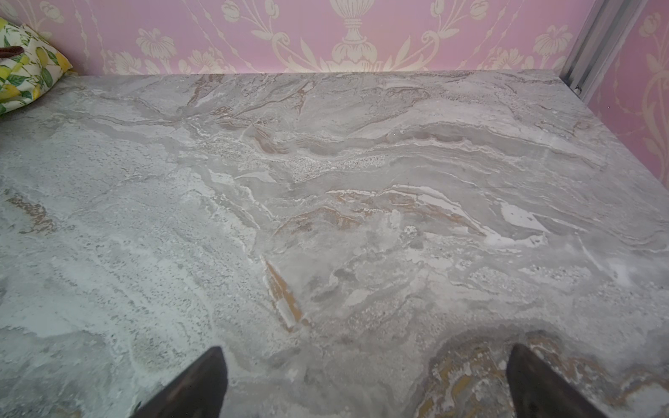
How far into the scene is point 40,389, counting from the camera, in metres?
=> 0.175 metres
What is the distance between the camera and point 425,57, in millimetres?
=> 393 millimetres
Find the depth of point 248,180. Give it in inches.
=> 10.5 inches
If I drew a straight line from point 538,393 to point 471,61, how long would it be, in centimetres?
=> 42.9 centimetres
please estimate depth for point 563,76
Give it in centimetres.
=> 38.1 centimetres
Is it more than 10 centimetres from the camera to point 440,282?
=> Yes
